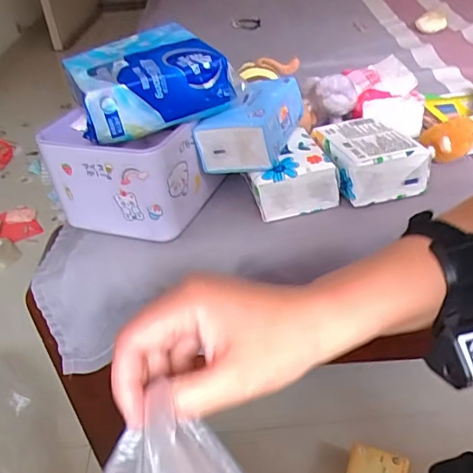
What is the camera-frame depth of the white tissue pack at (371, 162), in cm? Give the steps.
Edge pixels: (323, 151), (431, 151)
Real size across the view ~ 13.3 cm
Size in the image = 431 - 323 = 108 px
Focal length ~ 500 px
Depth = focal length * real size / size in the image = 500 * 13.3 / 108 = 61.6 cm
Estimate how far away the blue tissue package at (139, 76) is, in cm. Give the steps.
Edge pixels: (79, 103), (226, 58)
Real size across the view ~ 17.0 cm
Size in the image = sqrt((226 - 79)**2 + (103 - 58)**2) = 154 px
Depth = focal length * real size / size in the image = 500 * 17.0 / 154 = 55.2 cm
